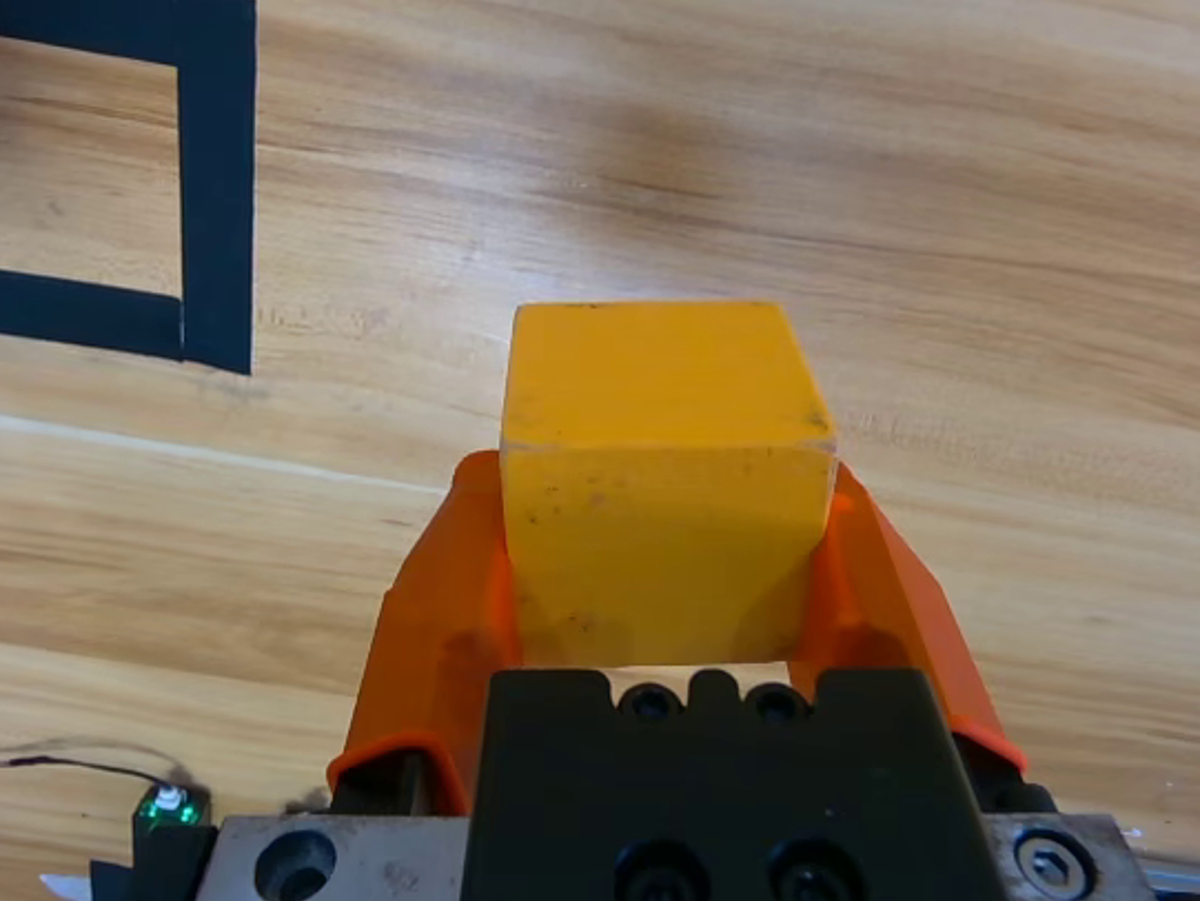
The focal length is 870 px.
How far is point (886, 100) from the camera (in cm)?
22.1
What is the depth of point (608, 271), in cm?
24.2
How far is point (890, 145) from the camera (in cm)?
22.6
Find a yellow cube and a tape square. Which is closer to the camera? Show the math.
Yellow cube: pixel (659, 478), depth: about 10.7 cm
Tape square: pixel (218, 171), depth: about 23.2 cm
Comparison: 10.7 < 23.2
Answer: yellow cube
